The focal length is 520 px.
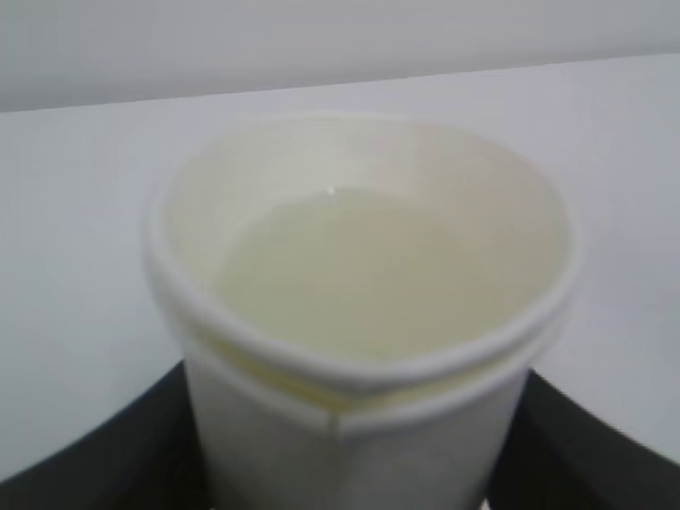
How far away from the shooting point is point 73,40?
301mm

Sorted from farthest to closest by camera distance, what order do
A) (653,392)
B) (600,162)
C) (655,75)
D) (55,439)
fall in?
(655,75) → (600,162) → (653,392) → (55,439)

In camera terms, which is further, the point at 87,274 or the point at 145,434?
the point at 87,274

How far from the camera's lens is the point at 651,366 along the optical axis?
0.185m

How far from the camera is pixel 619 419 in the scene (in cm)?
16.6

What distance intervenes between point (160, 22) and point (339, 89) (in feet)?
0.386

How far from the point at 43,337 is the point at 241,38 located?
0.755 feet

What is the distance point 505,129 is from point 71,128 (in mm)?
253

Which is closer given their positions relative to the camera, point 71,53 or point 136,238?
point 136,238

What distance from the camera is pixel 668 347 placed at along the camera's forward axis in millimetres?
192

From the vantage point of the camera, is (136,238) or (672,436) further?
(136,238)

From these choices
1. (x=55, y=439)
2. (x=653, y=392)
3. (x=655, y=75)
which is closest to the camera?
(x=55, y=439)

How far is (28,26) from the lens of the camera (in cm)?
28.8

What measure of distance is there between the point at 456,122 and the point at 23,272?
24.9 cm

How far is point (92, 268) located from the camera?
202 millimetres

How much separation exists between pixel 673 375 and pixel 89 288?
20.9cm

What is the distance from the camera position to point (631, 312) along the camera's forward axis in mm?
205

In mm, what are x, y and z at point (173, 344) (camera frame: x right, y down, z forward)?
(-56, 36, 176)

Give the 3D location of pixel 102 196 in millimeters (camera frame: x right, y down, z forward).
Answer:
(-108, -19, 240)

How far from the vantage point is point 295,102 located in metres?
0.336

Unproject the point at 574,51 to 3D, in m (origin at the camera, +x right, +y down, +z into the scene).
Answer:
(0.198, -0.157, 0.446)

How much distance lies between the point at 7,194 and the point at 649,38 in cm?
50.5

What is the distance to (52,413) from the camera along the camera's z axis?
0.152 meters
